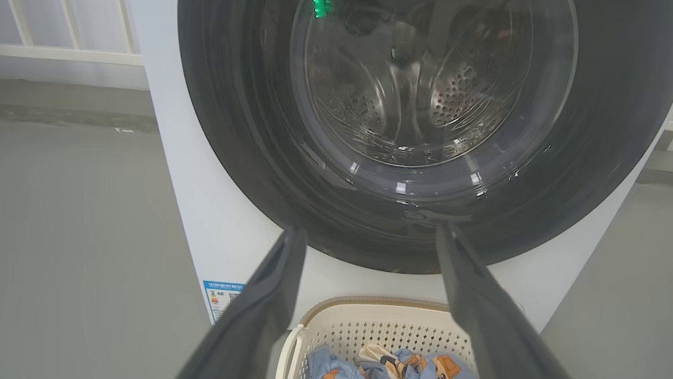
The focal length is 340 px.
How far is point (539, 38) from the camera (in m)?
0.345
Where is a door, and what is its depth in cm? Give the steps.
Location: (621, 109)
Endpoints: (194, 107), (669, 107)
Span in pixels = 669 − 194 = 475 px
Physical span ≈ 45.7 cm
Depth = focal length × physical span ÷ span in pixels = 340 × 45.7 ÷ 475 = 32.7 cm
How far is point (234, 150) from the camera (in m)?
0.348
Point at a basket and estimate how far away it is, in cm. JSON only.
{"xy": [354, 318], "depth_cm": 50.3}
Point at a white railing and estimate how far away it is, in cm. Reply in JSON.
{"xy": [52, 51], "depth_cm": 99.0}
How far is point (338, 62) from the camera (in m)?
0.369
